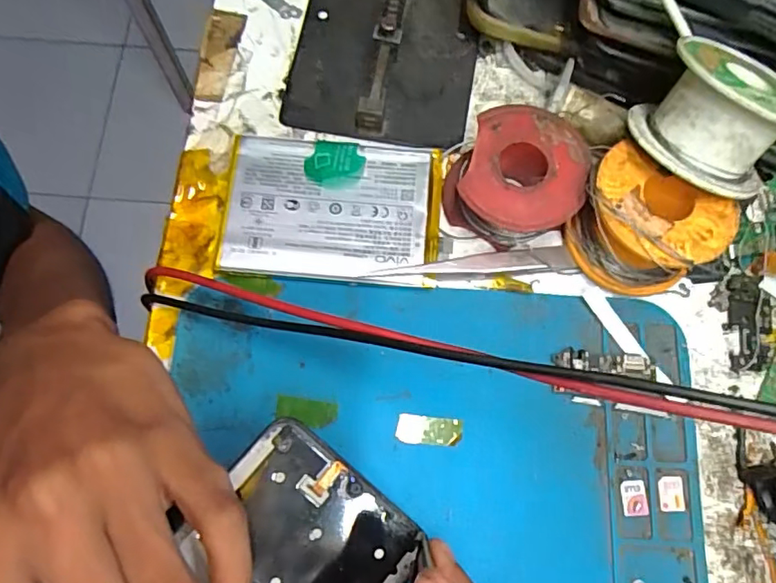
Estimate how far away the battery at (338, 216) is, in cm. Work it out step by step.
Edges: (228, 203), (428, 216)
Actual size ≈ 8.1 cm
Size in pixels = √((428 − 228)² + (216 − 203)²) = 200 px
Focal length ≈ 540 px
Depth = focal length × actual size / size in pixels = 540 × 8.1 / 200 = 21.9 cm
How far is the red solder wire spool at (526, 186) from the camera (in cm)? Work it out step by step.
Edges: (447, 176), (589, 176)
Actual size ≈ 5.6 cm
Size in pixels = 589 − 447 = 142 px
Depth = focal length × actual size / size in pixels = 540 × 5.6 / 142 = 21.3 cm
